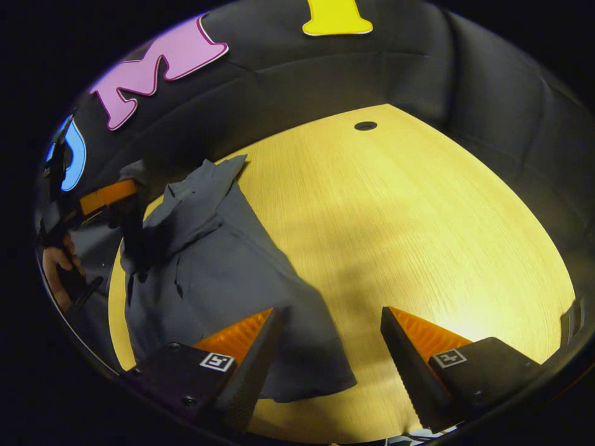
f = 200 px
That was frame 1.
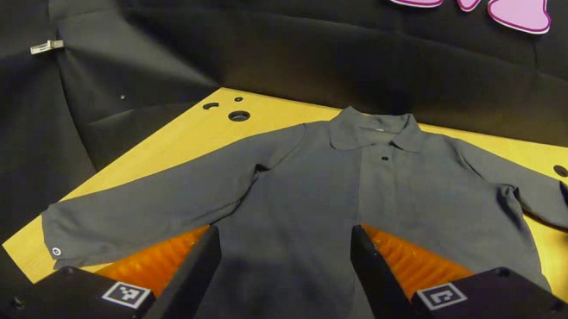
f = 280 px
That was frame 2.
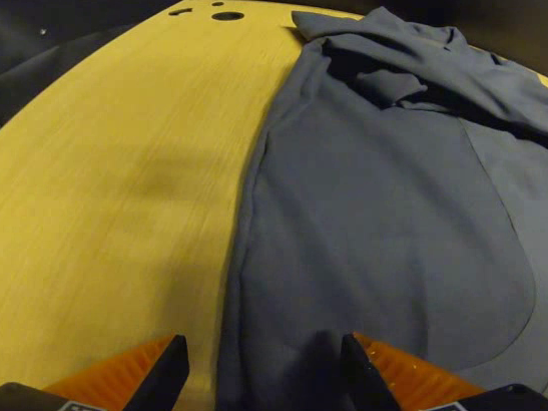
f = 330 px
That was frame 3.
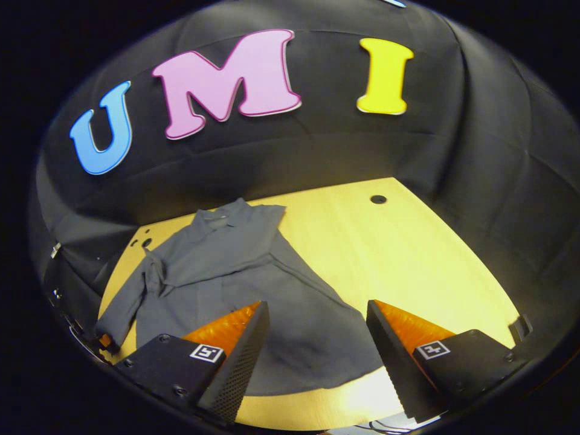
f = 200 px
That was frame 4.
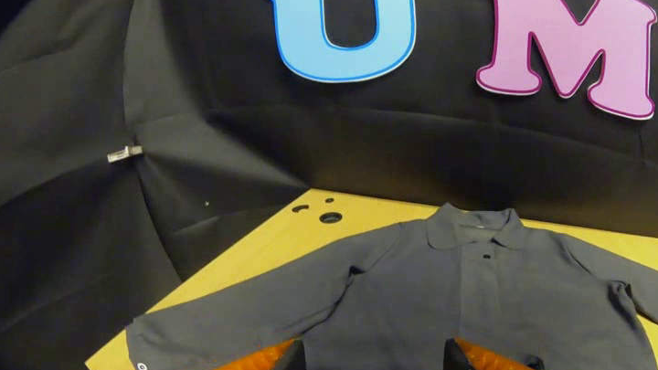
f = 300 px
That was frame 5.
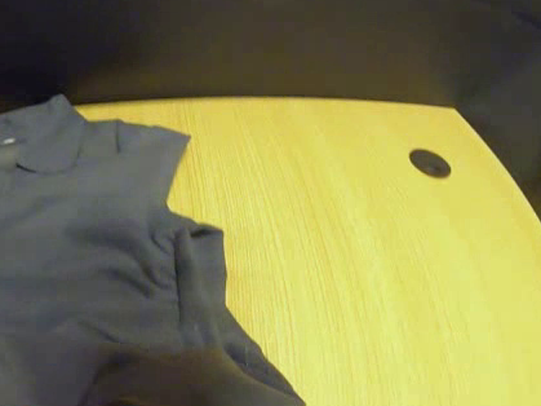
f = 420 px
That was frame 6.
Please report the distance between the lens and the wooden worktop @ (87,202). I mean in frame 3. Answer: Roughly 201mm.
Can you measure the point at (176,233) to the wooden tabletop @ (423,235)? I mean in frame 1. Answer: Roughly 442mm.
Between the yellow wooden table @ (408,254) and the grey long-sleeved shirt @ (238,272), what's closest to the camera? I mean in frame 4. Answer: The yellow wooden table.
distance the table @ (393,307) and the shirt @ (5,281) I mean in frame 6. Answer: Roughly 325mm.
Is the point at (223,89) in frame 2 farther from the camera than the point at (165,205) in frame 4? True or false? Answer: True.
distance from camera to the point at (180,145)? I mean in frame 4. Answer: Roughly 453mm.
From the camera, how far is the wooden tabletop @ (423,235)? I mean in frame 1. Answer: Roughly 195mm.
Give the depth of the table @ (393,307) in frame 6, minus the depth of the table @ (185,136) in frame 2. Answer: -260mm.
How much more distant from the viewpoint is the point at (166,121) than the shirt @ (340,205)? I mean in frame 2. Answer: Roughly 403mm.
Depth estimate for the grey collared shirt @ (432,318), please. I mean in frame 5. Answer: Roughly 336mm.
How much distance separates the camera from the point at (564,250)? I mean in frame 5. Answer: Roughly 418mm.
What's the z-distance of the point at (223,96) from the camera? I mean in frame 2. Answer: Roughly 752mm.
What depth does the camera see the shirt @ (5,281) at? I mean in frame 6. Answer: Roughly 272mm.
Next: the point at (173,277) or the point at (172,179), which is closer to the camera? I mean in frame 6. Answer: The point at (173,277).
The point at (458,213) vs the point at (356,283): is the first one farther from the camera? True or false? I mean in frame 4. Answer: True.
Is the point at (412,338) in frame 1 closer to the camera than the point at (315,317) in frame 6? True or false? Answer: True.
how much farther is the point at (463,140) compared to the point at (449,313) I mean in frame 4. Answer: Roughly 206mm.
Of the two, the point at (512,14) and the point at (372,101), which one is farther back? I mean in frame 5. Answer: The point at (372,101).
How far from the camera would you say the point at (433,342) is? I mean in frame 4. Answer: Roughly 54mm.
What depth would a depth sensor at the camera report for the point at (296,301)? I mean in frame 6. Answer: Roughly 328mm.
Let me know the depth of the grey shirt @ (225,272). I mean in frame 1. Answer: Roughly 277mm.
